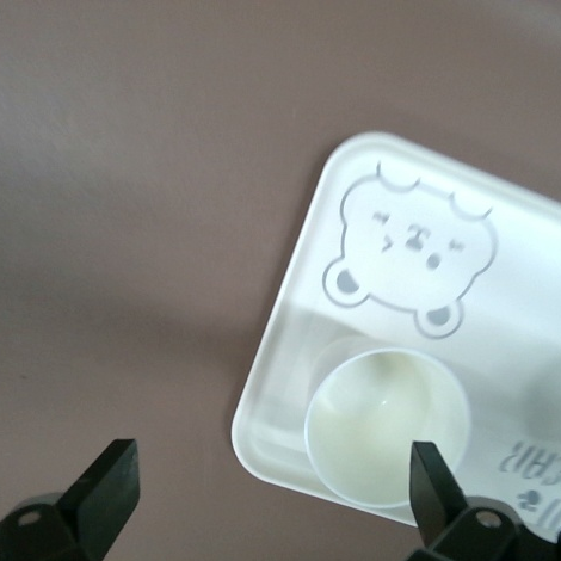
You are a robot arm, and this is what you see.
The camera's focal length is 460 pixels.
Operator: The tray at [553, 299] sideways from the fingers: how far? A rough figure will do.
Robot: Right by 7 in
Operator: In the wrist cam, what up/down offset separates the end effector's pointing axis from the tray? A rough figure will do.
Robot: Up by 2 in
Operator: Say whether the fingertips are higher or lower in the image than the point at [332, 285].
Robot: Lower
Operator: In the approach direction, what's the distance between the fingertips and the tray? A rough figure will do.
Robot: ~5 in
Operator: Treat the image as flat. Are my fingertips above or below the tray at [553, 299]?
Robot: Below
